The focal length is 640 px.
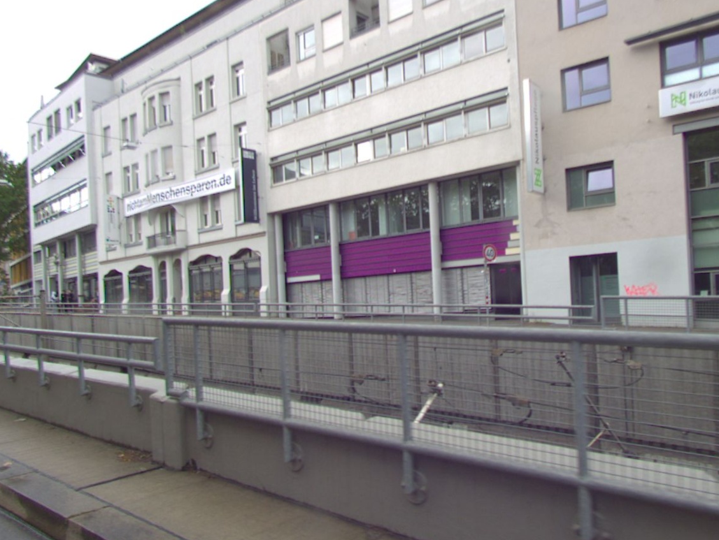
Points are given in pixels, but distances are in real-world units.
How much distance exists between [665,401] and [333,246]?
23527mm

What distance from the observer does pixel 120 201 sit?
47.4 m

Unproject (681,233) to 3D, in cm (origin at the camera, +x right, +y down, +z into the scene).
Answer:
(1078, -121, 2081)

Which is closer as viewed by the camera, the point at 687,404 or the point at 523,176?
the point at 687,404

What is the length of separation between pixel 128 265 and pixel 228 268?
12147mm

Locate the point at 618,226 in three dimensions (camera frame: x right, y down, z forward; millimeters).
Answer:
(9202, -1483, 22189)

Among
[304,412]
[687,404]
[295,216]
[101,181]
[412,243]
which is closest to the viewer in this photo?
[687,404]

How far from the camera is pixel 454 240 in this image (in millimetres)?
27857

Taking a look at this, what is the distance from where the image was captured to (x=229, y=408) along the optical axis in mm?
18477

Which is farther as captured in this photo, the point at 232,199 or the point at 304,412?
the point at 232,199

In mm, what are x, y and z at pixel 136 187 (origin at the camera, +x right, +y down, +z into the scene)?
(-15788, -5668, 46415)

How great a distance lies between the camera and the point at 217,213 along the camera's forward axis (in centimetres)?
3971

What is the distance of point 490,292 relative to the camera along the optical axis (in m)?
26.8

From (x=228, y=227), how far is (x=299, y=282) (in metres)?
6.25

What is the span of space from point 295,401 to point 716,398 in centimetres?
997

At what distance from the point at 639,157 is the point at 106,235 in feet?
122

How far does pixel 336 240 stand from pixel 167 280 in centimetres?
1543

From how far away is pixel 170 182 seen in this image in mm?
41450

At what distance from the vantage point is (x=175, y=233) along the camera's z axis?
42.7 meters

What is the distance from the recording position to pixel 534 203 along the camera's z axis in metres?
24.3

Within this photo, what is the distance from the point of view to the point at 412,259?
1160 inches

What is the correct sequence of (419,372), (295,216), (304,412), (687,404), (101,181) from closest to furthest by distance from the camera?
(687,404) → (419,372) → (304,412) → (295,216) → (101,181)

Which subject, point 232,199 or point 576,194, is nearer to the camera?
point 576,194
